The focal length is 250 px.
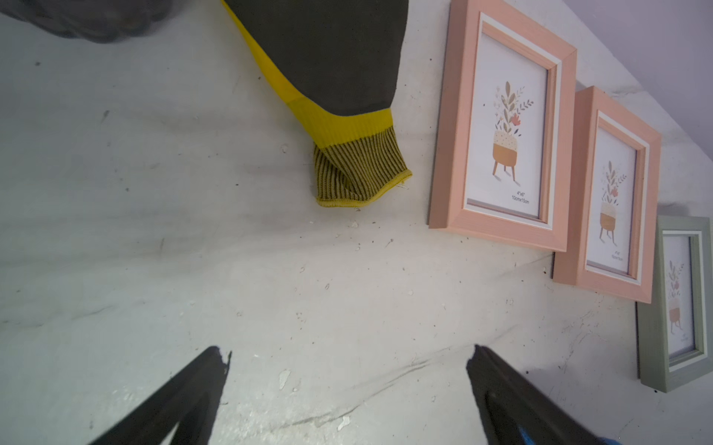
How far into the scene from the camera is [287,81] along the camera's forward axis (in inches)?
5.86

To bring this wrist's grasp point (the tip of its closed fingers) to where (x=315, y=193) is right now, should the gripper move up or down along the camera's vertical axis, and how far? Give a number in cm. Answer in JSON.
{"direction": "up", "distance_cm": 6.7}

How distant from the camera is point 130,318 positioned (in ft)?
0.45

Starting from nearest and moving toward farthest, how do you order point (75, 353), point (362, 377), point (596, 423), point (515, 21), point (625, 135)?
1. point (75, 353)
2. point (362, 377)
3. point (515, 21)
4. point (596, 423)
5. point (625, 135)

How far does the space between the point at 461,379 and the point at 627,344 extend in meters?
0.24

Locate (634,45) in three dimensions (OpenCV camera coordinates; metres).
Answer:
(0.357, -0.206, 0.315)

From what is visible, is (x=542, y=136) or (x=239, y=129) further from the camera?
(x=542, y=136)

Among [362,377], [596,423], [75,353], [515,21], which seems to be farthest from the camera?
[596,423]

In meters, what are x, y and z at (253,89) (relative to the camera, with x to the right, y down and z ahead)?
(-0.065, -0.080, 0.164)

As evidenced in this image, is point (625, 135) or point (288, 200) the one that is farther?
point (625, 135)

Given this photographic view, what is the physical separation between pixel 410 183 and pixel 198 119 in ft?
0.50

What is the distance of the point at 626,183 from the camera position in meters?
0.30

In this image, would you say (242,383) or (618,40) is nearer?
(242,383)

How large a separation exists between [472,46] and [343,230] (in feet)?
0.60

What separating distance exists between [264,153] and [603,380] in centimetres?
40.4

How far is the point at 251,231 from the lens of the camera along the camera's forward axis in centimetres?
15.9

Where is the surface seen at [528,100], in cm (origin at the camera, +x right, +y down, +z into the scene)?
(17.3, -10.9, 24.5)

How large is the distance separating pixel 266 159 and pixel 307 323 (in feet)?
0.35

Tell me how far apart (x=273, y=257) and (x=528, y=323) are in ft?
0.79

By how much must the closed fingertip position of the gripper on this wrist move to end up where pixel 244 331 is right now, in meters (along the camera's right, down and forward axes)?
(-0.068, 0.015, 0.060)

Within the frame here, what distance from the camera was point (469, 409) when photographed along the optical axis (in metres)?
0.21

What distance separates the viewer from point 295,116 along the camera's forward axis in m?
0.16

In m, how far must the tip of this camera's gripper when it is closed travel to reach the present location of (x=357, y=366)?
0.10

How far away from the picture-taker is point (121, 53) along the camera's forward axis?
0.462ft

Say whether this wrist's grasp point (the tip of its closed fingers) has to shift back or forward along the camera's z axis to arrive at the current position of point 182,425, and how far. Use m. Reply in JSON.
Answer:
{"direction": "back", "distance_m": 0.017}

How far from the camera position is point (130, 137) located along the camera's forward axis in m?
0.14

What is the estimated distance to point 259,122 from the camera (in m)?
0.16
